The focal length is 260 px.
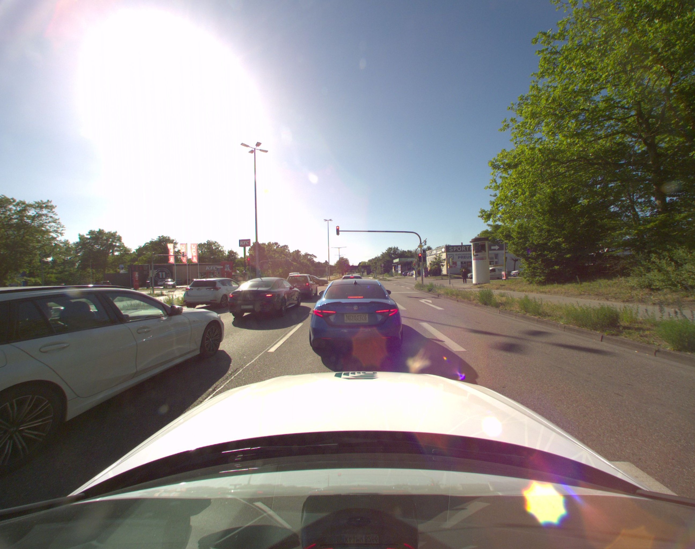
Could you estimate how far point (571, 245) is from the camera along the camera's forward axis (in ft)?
42.2

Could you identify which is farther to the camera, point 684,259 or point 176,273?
point 176,273

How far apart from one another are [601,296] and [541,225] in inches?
183

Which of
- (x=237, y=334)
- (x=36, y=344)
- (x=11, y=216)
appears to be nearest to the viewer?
(x=36, y=344)

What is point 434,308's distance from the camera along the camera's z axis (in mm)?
11347

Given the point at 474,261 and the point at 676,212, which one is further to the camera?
the point at 474,261

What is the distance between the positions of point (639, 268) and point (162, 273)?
82298 mm

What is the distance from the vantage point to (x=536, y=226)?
46.7 feet

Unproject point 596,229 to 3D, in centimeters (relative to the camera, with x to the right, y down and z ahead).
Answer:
(1242, -219, 1324)

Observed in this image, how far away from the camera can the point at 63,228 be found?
22.9 meters

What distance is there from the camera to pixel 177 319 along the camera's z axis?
4034mm

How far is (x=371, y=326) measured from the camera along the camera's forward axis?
15.3ft

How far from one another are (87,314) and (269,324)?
433 centimetres

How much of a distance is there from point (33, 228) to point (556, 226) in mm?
38165

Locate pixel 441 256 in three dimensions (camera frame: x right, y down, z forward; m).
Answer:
(18.13, -3.39, 53.13)

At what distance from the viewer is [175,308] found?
13.8 ft

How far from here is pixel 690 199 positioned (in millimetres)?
9825

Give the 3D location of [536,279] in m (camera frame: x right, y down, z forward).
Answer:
(10.80, 0.37, 15.28)

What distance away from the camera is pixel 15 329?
7.31 feet

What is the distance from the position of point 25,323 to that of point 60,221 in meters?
28.3

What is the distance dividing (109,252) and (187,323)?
338 feet

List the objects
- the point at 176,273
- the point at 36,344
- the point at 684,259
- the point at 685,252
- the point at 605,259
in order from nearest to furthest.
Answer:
1. the point at 36,344
2. the point at 684,259
3. the point at 685,252
4. the point at 605,259
5. the point at 176,273

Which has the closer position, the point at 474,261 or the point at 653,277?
the point at 653,277
